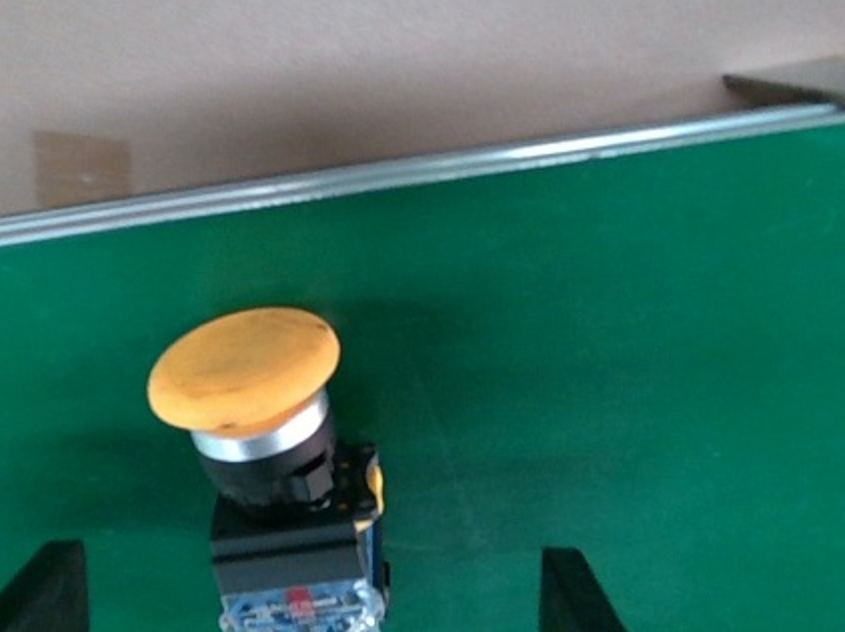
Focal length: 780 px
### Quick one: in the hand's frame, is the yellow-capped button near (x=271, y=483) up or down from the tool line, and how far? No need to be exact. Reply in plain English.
A correction of 2 cm up.

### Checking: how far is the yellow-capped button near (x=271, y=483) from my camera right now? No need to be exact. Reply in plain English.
I'd say 15 cm.

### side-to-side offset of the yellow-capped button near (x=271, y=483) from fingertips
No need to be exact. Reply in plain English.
Estimate: 1 cm left.

